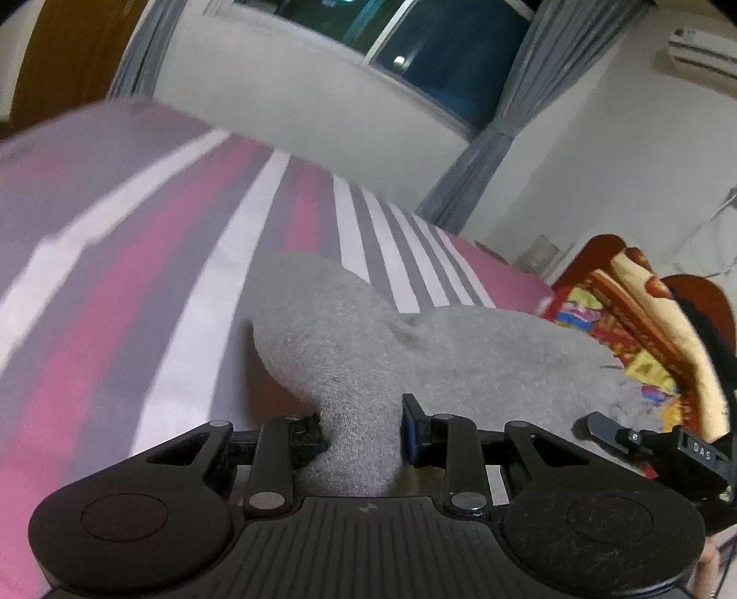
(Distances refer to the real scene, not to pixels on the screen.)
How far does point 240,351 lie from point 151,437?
5.45 inches

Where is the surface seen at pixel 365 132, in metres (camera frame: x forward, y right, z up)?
(1.591, -0.016, 0.956)

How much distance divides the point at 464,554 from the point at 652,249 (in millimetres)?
1617

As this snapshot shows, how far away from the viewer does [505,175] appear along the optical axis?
1.837 meters

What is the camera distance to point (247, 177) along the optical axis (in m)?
0.681

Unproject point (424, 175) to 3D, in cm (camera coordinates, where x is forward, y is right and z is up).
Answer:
(179.4, 31.0, 79.6)

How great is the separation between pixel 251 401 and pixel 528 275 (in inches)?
60.35

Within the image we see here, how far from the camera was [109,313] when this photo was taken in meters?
0.267

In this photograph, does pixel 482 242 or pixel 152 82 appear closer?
pixel 152 82

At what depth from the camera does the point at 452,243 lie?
3.825 feet

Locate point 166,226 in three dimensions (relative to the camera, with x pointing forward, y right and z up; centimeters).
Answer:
(41.0, -28.3, 12.8)

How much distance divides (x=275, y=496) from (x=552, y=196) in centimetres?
208.0

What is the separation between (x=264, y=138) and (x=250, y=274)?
4.629 feet

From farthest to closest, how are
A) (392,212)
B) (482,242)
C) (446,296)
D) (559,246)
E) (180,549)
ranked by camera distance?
(482,242) > (559,246) > (392,212) > (446,296) > (180,549)

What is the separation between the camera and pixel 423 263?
824mm

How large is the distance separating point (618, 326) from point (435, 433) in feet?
2.835

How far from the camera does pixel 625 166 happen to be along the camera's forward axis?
1.252 meters

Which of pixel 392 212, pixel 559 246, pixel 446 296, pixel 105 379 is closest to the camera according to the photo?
pixel 105 379

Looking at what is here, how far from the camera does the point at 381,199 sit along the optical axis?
1.095 metres

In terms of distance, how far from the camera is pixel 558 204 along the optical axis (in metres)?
1.647

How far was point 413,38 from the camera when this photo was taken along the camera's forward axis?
52.48 inches

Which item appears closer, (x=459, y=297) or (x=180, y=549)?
(x=180, y=549)

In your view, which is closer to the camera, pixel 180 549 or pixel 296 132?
pixel 180 549
